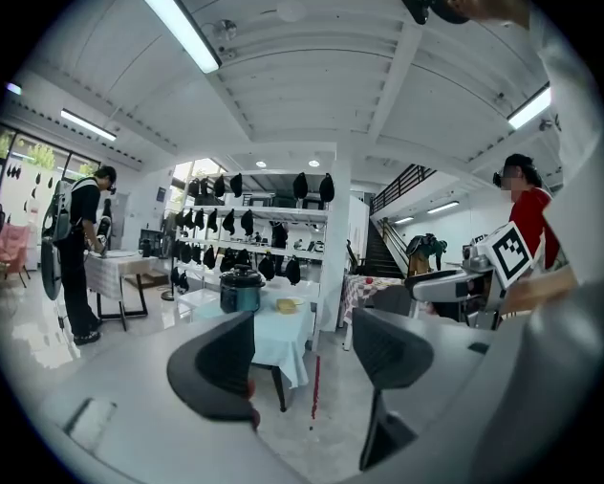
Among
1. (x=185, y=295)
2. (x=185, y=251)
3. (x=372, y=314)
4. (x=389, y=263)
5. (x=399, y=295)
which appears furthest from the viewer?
(x=389, y=263)

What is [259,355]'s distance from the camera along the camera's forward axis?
1.946 ft

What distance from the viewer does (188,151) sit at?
232.8 centimetres

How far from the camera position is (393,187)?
4.86m

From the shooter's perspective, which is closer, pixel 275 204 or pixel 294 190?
pixel 294 190

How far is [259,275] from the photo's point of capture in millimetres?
887

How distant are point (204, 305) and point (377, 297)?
1469mm

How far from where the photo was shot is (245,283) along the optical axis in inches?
30.15

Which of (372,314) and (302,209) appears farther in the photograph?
(302,209)

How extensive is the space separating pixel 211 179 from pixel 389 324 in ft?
7.01

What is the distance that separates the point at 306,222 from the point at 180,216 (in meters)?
1.71

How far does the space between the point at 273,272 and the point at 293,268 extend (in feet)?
0.76

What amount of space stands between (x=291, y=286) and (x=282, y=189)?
134.3 cm

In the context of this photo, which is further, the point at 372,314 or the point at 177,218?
the point at 177,218

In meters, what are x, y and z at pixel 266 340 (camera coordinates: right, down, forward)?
(-0.167, 0.457, 0.589)

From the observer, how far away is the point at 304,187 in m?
1.38

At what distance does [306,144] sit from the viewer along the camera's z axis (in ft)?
6.50

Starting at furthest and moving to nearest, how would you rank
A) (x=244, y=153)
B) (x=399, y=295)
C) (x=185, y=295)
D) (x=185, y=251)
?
1. (x=244, y=153)
2. (x=185, y=295)
3. (x=185, y=251)
4. (x=399, y=295)

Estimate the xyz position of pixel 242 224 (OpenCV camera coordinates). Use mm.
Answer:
(-610, -180, 1409)

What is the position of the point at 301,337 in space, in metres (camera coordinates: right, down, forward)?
(-0.004, 0.519, 0.705)

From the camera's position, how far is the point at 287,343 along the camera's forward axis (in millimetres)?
582

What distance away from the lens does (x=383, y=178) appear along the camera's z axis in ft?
16.02

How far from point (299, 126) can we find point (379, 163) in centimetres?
343.4
